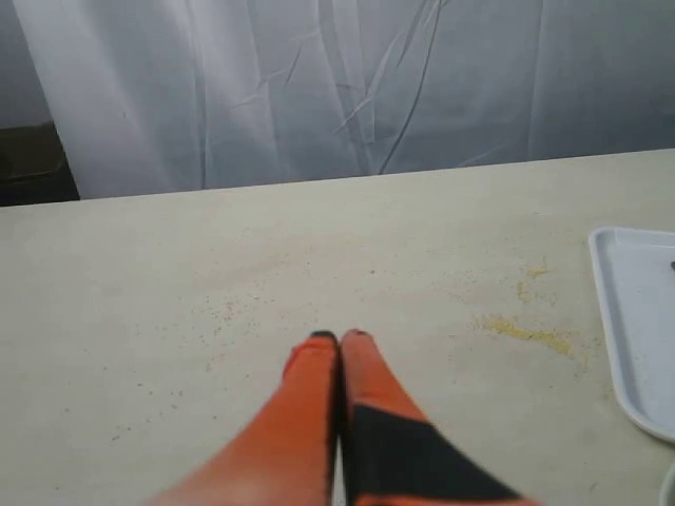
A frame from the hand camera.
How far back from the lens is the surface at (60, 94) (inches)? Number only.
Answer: 26.8
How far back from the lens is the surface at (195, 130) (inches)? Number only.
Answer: 29.1
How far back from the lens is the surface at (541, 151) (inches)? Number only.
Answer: 32.0
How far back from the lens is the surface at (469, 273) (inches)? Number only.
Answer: 18.8
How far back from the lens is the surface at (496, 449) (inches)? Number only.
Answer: 12.3
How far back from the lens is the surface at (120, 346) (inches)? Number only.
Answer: 16.6
